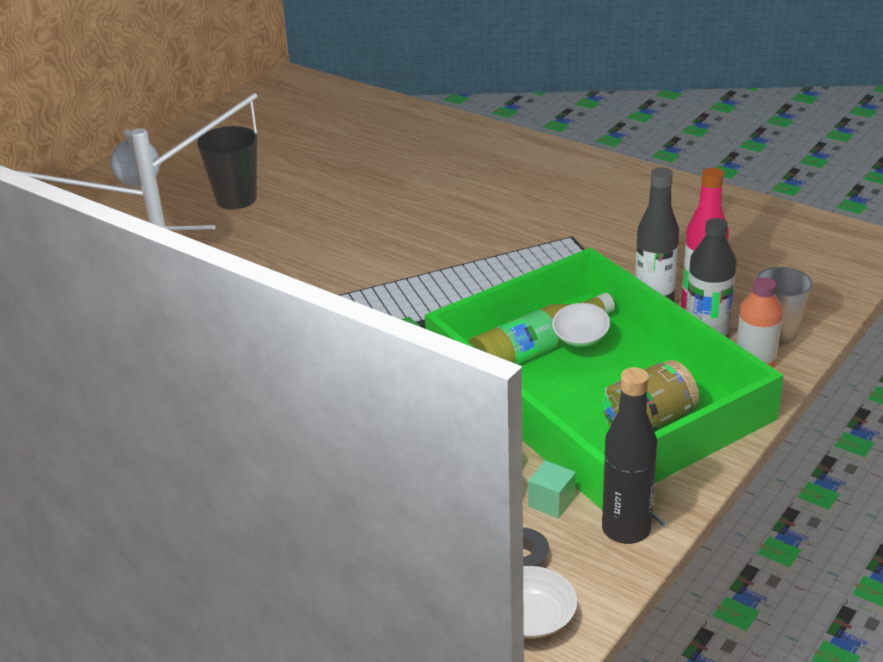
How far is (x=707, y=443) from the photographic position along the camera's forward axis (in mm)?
1669

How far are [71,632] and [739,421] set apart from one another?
948 millimetres

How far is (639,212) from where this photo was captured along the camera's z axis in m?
2.20

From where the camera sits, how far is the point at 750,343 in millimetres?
1798

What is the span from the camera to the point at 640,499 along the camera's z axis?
1.52 m

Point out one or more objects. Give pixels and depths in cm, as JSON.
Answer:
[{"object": "cube", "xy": [551, 489], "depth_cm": 158.1}]

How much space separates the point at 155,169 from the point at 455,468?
0.86 meters

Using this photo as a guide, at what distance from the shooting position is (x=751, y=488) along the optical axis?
2.59 m

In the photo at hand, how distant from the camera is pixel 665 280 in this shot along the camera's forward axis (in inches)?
74.91

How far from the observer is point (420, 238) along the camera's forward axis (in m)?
2.16

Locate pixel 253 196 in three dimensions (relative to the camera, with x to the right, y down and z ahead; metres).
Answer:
(-0.260, -0.187, 1.804)

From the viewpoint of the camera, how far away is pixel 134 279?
123.9 cm

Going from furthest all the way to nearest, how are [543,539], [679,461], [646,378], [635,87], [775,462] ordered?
[635,87]
[775,462]
[679,461]
[543,539]
[646,378]

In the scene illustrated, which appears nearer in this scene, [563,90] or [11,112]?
[11,112]

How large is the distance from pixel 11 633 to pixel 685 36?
2.84 m

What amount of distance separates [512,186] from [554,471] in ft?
2.65

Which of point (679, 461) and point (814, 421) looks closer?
point (679, 461)

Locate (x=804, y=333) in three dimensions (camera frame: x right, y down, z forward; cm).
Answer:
(53.0, 0.3, 189.5)
